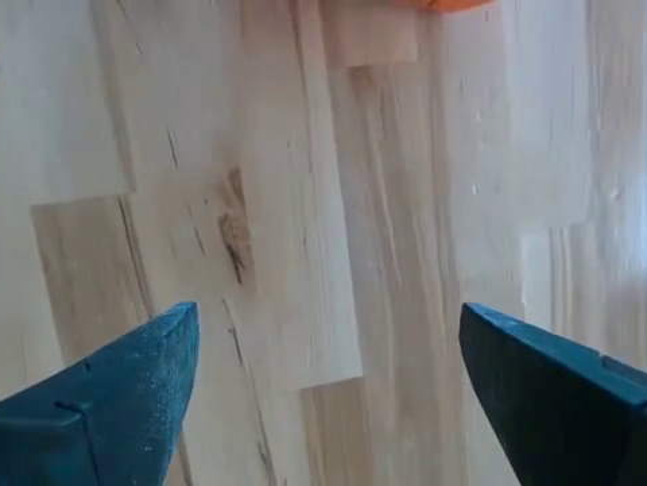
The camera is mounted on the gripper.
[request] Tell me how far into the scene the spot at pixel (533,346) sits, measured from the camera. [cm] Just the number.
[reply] 8.3
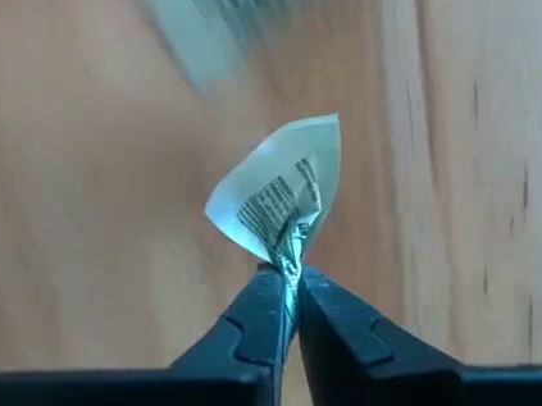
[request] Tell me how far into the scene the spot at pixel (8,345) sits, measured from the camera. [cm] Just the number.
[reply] 13.8
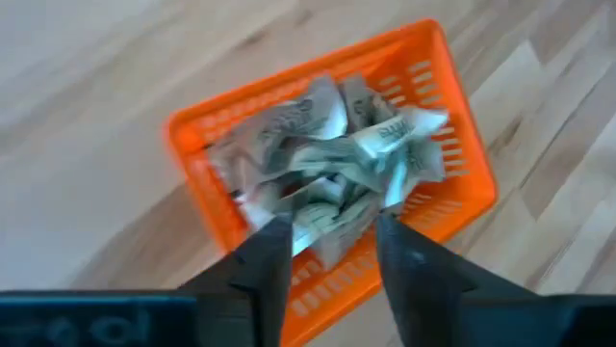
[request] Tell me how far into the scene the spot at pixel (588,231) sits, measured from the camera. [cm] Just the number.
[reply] 31.0
